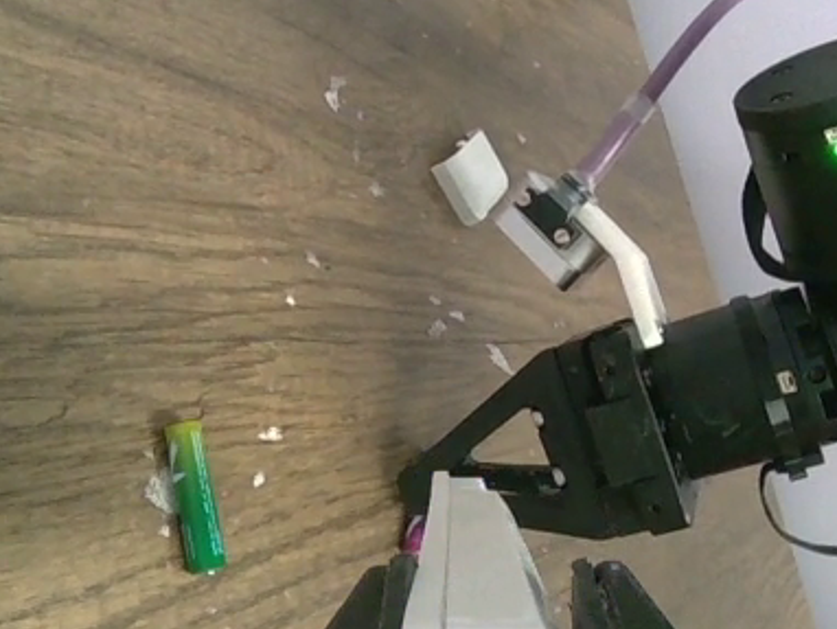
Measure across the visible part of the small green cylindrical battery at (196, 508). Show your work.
Physical size: about 4.3 cm
Edges: (180, 421), (208, 572)
Size in the image = sqrt((208 - 180)^2 + (572 - 421)^2) = 154 px
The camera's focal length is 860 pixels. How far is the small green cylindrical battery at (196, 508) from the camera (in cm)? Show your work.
Depth = focal length * physical size / size in the image = 860 * 4.3 / 154 = 24.0 cm
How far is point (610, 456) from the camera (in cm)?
27.3
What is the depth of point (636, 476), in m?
0.27
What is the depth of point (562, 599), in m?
0.40
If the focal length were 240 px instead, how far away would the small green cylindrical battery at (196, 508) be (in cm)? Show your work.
Depth = focal length * physical size / size in the image = 240 * 4.3 / 154 = 6.7 cm
